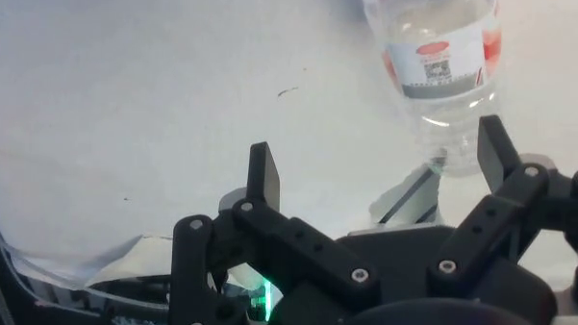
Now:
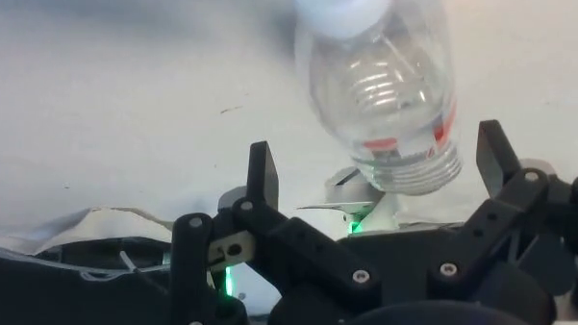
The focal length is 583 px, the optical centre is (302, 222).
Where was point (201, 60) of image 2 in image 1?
[269, 15]
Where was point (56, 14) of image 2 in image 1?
out of view
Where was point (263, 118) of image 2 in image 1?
[316, 106]
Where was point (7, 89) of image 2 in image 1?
[95, 44]
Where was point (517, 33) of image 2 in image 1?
out of view
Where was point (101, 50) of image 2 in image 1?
out of view
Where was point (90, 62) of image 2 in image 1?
[173, 11]
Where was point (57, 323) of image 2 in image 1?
out of view
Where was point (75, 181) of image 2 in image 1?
[134, 189]
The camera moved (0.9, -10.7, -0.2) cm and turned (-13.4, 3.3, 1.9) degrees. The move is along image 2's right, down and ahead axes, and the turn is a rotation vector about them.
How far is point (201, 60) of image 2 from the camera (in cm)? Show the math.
Match in image 1: (269, 15)
Lens distortion: small
Corrected for the turn = (269, 15) rotated by (13.4, -3.3, -1.9) degrees = (219, -156)
Disparity in y = -156 - 60 = -216 px
Pixels from centre = -156 - 222 = -378 px
Depth = (focal length · move down - pixels from centre · move ahead) / disparity = (583 · (-10.7) - (-378) · (-0.2)) / (-216) = (-6238.1 - 75.6) / (-216) = -6313.7 / (-216) = 29.2 cm
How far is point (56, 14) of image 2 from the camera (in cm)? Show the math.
Match in image 1: out of view, so can't triangulate
Estimated depth ≈ 24.3 cm
